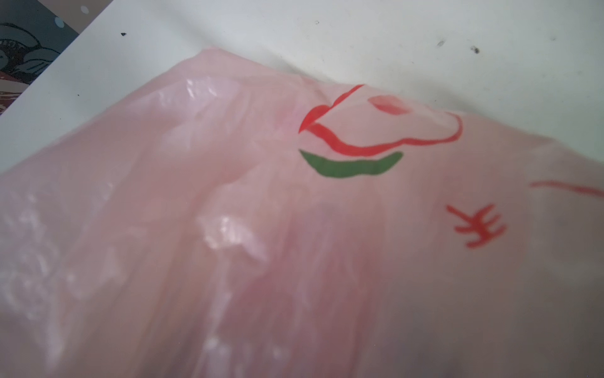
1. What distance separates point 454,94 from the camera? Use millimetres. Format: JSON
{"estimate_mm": 152}
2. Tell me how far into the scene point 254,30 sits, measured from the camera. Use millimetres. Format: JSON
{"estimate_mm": 187}
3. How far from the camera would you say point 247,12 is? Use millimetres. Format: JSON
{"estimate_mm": 193}
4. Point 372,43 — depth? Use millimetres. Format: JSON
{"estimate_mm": 169}
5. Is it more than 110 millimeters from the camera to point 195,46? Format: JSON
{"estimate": true}
